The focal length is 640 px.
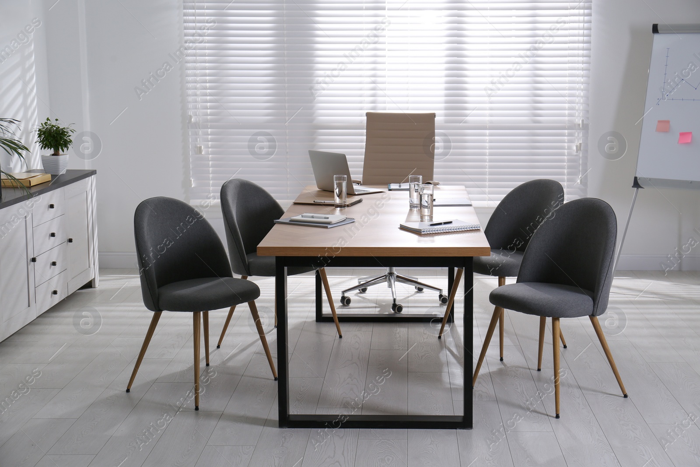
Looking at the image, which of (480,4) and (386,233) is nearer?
(386,233)

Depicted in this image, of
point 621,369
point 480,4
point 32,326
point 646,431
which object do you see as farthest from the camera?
point 480,4

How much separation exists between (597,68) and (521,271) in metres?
2.73

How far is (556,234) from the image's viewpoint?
2980 millimetres

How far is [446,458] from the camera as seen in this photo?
7.75 ft

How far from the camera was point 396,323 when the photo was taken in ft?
12.7

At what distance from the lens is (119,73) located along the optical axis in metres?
5.09

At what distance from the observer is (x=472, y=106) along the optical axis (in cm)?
514

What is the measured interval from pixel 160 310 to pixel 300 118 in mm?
2732

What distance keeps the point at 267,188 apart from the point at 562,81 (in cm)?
253

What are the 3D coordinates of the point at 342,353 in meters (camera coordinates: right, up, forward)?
(-0.04, -0.64, 3.38)

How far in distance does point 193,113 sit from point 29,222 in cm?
185

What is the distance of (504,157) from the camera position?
518cm

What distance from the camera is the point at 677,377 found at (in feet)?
10.0

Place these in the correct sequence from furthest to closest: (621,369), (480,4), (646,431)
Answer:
(480,4) → (621,369) → (646,431)

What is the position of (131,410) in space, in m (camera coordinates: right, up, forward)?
(-0.94, -0.76, 2.74)

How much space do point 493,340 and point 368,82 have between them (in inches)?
98.2

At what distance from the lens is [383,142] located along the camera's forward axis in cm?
473

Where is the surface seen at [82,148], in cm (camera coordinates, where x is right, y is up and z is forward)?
(-218, 69, 516)

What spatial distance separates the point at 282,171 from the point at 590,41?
8.68 ft

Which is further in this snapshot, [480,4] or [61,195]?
[480,4]

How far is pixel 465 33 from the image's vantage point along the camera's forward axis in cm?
505
